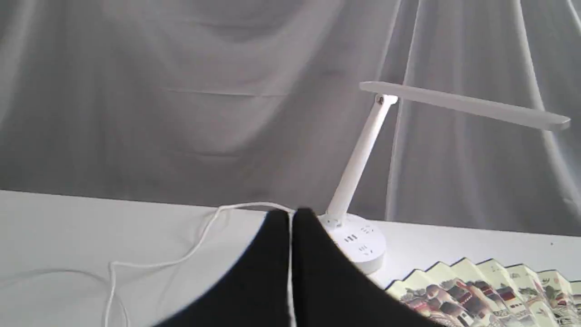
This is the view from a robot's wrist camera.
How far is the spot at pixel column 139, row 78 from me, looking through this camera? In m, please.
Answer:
1.57 m
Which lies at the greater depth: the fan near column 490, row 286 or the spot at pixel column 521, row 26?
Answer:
the spot at pixel column 521, row 26
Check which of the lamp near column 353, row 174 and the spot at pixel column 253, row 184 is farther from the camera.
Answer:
the spot at pixel column 253, row 184
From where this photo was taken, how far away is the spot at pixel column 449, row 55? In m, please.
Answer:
1.47 m
